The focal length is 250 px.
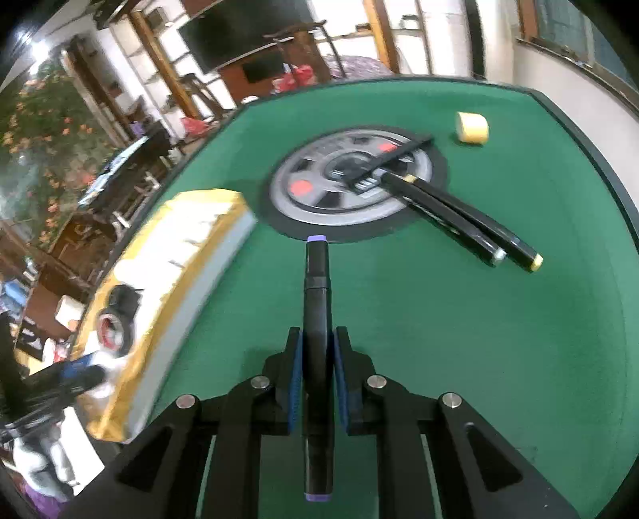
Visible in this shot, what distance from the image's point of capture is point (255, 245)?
0.248 m

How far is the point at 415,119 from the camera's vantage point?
311 millimetres

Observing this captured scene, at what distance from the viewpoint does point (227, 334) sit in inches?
7.81

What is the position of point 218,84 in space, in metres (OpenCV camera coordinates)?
(-1.051, -1.939, 1.877)

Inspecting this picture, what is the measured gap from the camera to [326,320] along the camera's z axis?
0.118 m

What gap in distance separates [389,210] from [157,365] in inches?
10.15

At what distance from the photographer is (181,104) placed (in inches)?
79.30

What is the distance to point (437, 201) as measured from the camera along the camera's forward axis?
0.636 ft

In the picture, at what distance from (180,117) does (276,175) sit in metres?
2.956

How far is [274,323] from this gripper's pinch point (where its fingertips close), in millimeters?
73

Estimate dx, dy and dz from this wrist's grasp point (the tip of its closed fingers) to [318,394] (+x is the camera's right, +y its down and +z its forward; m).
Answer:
(-0.001, 0.019, -0.030)

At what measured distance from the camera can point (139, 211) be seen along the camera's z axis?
42.7cm

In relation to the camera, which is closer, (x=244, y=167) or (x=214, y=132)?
(x=244, y=167)

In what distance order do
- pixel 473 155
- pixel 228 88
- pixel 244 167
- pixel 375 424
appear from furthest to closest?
pixel 228 88 > pixel 244 167 > pixel 473 155 > pixel 375 424

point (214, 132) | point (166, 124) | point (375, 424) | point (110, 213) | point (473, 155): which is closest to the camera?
point (375, 424)

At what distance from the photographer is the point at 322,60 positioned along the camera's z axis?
3.501ft

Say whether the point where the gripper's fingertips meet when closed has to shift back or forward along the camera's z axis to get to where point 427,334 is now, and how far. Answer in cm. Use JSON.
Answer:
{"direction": "forward", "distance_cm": 2.3}

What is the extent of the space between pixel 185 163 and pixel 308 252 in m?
0.521

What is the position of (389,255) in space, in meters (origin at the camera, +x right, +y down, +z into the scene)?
(0.058, -0.011, 0.196)

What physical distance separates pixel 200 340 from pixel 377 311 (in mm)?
159

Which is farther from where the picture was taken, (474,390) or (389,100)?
(389,100)

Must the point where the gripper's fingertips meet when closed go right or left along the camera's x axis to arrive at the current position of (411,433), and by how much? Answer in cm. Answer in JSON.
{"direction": "right", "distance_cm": 2.4}

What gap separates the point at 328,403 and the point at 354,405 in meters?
0.037

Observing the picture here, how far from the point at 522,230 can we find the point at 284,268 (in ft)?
0.744

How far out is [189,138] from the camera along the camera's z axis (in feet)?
7.016

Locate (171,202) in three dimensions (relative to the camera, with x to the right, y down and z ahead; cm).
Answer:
(-21.8, -9.9, 31.0)

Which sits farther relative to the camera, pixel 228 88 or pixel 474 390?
pixel 228 88
